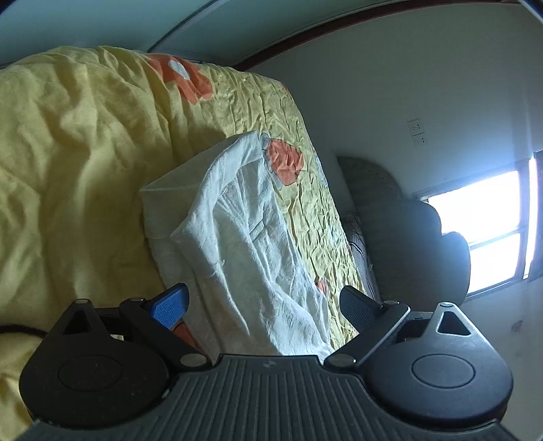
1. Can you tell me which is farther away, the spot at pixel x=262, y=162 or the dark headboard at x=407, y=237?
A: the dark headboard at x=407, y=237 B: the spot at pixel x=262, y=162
A: the dark headboard at x=407, y=237
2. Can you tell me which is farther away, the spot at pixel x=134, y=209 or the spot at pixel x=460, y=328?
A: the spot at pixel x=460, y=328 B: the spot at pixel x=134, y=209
B: the spot at pixel x=134, y=209
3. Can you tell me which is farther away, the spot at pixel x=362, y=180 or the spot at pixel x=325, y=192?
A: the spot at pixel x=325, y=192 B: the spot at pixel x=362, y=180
B: the spot at pixel x=362, y=180
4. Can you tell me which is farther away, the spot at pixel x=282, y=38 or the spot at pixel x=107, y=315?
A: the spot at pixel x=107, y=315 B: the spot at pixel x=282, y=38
B: the spot at pixel x=282, y=38
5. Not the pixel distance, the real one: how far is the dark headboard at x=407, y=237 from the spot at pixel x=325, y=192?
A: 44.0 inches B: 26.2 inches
A: 44.0 inches
